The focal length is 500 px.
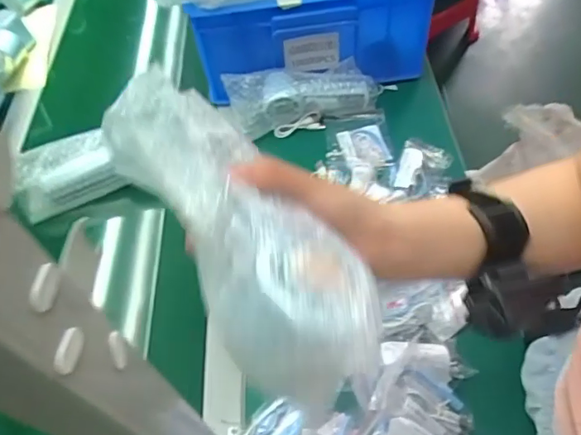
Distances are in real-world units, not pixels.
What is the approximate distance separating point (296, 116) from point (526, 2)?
7.172 ft

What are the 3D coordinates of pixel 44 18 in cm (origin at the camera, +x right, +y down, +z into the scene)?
(-46.0, -37.2, 92.9)

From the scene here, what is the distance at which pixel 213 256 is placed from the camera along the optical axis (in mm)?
236

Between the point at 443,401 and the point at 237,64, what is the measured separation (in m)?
0.506

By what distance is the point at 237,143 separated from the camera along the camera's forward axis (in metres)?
0.299

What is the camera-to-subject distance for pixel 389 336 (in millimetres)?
516

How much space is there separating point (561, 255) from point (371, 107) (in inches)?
16.98

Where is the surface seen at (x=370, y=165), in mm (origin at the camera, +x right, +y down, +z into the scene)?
(107, -69, 665)

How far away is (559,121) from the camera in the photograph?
1329 millimetres

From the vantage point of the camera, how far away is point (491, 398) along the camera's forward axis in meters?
0.584

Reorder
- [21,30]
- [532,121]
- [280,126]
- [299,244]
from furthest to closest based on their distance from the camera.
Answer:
[532,121]
[21,30]
[280,126]
[299,244]

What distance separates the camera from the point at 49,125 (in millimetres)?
909

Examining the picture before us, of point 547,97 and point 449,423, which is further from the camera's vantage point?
point 547,97

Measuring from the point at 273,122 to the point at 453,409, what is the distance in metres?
0.438

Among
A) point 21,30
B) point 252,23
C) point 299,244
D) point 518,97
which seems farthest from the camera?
point 518,97

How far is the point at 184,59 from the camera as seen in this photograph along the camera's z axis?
2.259 ft

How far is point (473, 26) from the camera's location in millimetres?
2110

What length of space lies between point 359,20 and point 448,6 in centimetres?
143.1

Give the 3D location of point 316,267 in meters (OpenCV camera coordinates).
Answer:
(0.012, 0.023, 0.227)

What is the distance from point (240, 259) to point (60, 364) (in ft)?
0.286

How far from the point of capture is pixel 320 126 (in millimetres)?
726

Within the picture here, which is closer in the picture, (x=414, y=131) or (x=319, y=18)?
(x=319, y=18)

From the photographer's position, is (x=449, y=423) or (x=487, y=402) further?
(x=487, y=402)
